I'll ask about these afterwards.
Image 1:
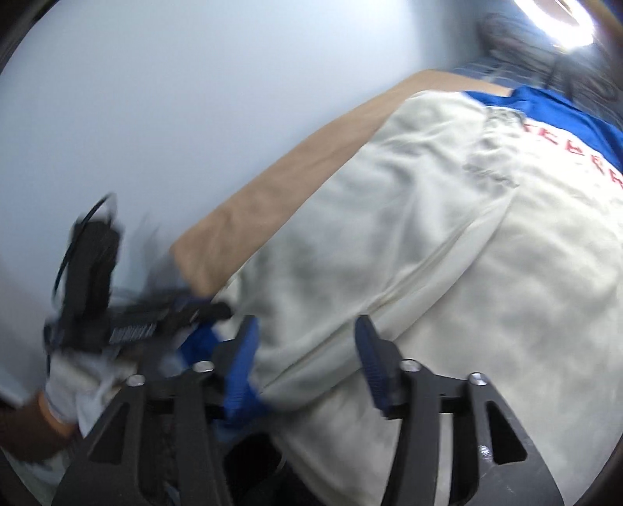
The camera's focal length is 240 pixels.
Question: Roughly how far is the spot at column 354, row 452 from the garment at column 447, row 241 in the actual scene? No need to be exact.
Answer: 17 centimeters

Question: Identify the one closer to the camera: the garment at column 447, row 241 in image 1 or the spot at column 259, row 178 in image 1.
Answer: the garment at column 447, row 241 in image 1

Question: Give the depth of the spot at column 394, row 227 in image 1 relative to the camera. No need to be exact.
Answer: 20 centimeters

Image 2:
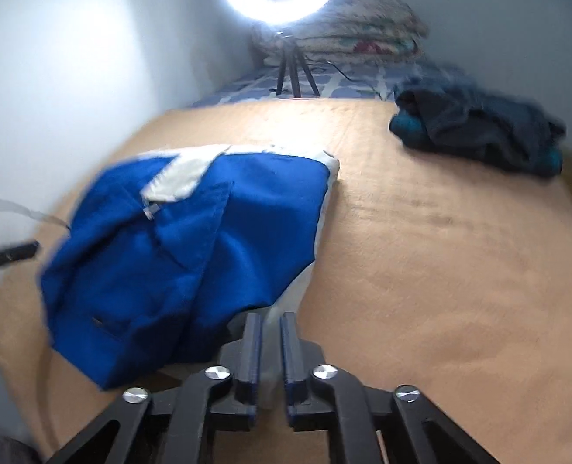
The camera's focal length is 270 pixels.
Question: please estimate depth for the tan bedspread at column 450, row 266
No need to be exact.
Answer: 20 centimeters

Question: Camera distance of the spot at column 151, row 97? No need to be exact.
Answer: 60 centimeters

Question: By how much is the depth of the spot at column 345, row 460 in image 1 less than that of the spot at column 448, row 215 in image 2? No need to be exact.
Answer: 12 centimeters

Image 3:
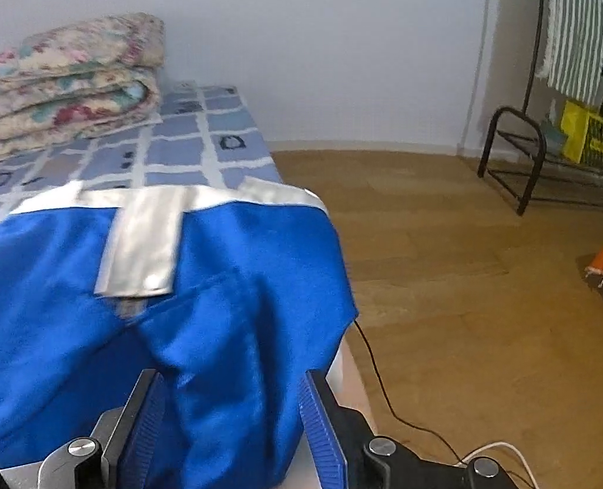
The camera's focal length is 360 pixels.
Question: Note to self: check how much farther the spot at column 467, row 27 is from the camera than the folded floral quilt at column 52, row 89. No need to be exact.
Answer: 72 centimeters

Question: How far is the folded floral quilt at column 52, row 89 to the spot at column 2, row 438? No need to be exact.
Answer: 83 centimeters

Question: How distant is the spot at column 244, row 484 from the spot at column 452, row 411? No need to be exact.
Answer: 58 centimeters

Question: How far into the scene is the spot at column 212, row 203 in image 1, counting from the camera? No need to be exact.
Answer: 30 centimeters

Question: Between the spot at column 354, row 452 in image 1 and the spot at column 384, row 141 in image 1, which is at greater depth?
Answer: the spot at column 384, row 141 in image 1

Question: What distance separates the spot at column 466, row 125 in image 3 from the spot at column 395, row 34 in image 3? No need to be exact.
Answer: 60 centimeters

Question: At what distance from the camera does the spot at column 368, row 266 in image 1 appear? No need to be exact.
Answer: 19 centimeters

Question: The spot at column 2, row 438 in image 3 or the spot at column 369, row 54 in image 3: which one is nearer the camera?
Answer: the spot at column 2, row 438 in image 3

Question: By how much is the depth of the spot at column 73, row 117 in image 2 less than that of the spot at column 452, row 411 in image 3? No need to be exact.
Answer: 19 centimeters

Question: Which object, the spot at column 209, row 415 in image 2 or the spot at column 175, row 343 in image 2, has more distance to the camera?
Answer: the spot at column 175, row 343 in image 2

